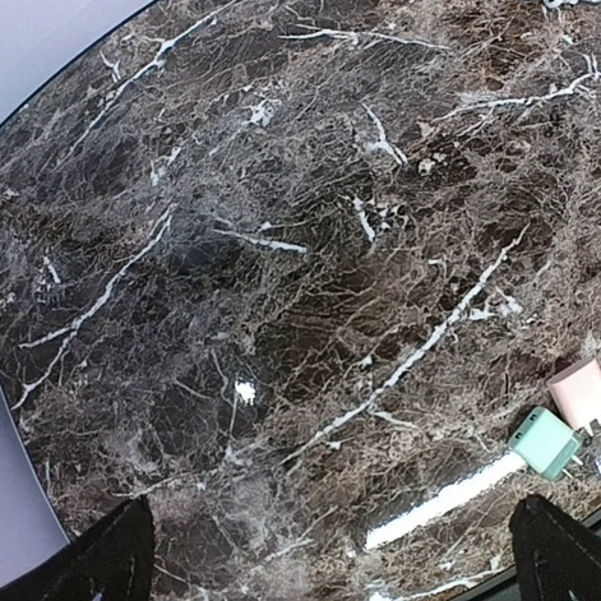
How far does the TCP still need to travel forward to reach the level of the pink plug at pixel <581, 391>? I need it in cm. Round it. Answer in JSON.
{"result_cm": 17}
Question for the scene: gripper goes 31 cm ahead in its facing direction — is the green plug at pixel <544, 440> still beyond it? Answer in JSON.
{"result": false}
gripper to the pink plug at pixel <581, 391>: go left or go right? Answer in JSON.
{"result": "right"}
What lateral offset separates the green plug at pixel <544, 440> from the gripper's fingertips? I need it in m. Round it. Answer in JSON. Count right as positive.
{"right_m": 0.16}
